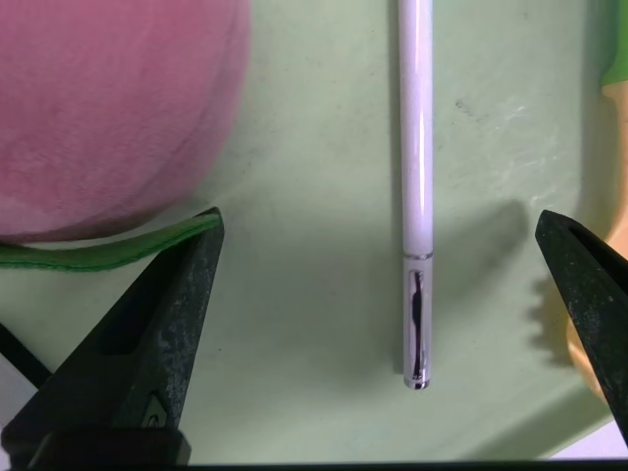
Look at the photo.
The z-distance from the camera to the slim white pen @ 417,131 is 5 inches.
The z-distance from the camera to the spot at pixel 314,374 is 6 inches.
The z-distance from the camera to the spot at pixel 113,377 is 3 inches.
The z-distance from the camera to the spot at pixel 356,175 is 5 inches.
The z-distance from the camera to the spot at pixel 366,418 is 6 inches.
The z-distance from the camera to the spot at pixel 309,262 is 5 inches.
